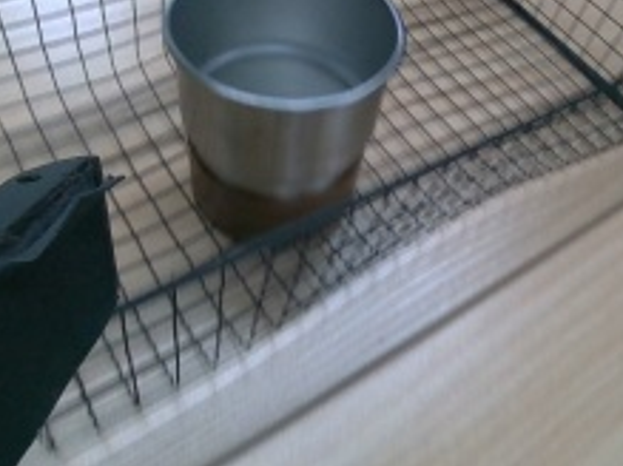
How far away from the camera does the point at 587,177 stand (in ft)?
0.972

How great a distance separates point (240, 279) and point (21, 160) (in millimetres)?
105

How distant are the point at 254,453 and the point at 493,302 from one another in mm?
110

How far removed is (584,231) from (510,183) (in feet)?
0.131

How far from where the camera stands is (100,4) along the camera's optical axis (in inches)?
12.43

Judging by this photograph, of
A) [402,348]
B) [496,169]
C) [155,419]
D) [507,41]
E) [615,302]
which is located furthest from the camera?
[507,41]

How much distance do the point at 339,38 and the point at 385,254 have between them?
0.293ft

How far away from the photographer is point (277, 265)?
248 millimetres

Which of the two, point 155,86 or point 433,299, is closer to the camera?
point 433,299

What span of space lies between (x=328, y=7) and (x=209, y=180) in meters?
0.080

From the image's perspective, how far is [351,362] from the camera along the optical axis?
0.230 meters

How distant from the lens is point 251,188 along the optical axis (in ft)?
0.703

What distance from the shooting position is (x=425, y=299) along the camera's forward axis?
24.8cm

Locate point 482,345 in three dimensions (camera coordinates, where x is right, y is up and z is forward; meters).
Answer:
(0.067, -0.044, 0.239)

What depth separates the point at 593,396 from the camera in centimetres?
23.2

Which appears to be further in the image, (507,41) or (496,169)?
(507,41)

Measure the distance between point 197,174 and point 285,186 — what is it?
0.130ft

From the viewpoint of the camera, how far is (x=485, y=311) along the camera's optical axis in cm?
24.7

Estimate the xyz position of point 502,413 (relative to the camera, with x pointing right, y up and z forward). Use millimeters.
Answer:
(70, -66, 225)

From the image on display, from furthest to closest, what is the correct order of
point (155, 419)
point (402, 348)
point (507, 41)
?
point (507, 41)
point (402, 348)
point (155, 419)

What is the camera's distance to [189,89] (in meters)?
0.191

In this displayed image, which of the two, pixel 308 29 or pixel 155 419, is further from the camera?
pixel 308 29

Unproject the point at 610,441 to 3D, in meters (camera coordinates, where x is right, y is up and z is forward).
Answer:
(0.110, -0.077, 0.224)
